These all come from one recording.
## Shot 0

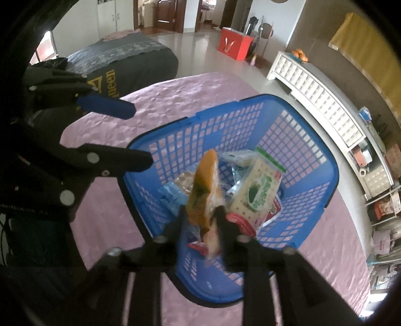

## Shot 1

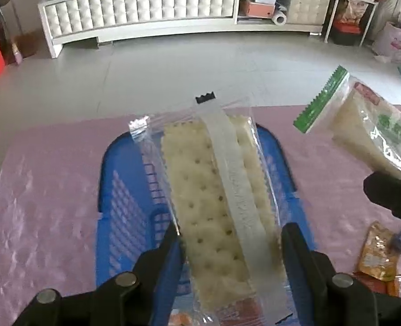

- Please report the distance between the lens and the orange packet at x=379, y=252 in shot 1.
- Around 31.1 centimetres.
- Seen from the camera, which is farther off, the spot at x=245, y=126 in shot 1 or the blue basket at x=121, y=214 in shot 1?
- Probably the blue basket at x=121, y=214 in shot 1.
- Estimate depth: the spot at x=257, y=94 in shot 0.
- I'd say 40.2 centimetres.
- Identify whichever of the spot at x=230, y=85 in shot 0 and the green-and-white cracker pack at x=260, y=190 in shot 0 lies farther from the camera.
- That's the spot at x=230, y=85 in shot 0.
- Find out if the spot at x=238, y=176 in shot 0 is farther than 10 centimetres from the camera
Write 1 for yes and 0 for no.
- 1
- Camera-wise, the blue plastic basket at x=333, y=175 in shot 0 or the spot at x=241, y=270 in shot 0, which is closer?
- Looks like the spot at x=241, y=270 in shot 0.
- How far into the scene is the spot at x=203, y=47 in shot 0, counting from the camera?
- Somewhere near 148.7 centimetres.
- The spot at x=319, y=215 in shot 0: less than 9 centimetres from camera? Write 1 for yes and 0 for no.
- 0
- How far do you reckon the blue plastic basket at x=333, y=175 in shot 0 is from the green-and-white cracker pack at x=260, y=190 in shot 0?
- That's roughly 11.6 centimetres.
